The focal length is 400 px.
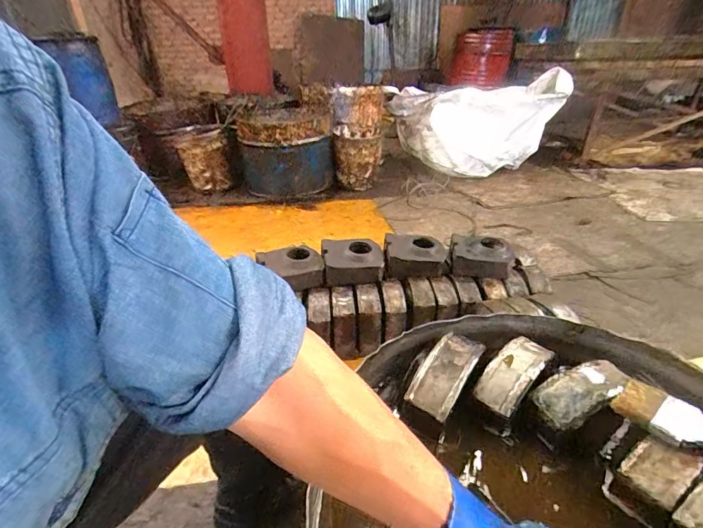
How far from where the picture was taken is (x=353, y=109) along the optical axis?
2.73 metres

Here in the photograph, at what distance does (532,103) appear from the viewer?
90.93 inches

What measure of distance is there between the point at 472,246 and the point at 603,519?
888mm

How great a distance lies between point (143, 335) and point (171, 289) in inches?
1.19

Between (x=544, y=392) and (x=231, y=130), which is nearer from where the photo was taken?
(x=544, y=392)

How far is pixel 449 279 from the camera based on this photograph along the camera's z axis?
1.24m

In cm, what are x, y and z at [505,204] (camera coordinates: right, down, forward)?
(90.3, -35.1, 237.2)

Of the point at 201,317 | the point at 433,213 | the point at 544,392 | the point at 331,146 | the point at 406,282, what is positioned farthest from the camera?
the point at 331,146

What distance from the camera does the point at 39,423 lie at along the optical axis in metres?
0.22

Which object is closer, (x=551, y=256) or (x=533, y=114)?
(x=551, y=256)

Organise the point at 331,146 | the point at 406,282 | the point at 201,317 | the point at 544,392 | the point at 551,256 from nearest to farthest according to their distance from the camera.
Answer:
the point at 201,317 → the point at 544,392 → the point at 406,282 → the point at 551,256 → the point at 331,146

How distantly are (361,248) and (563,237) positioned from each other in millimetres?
1250

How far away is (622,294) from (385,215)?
115.8cm

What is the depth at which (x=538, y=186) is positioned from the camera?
2.52 m

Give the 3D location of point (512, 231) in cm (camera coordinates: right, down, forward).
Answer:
(82.7, -16.5, 207.8)

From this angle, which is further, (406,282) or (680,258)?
(680,258)

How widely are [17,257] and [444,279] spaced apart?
1.13 metres

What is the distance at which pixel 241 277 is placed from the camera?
0.926ft

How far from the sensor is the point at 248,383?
26.1 centimetres

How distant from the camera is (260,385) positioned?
0.27 meters

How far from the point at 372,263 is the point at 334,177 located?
1549mm

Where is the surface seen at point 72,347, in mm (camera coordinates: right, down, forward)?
(-158, 47, 228)

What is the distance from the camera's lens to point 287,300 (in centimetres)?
29.5
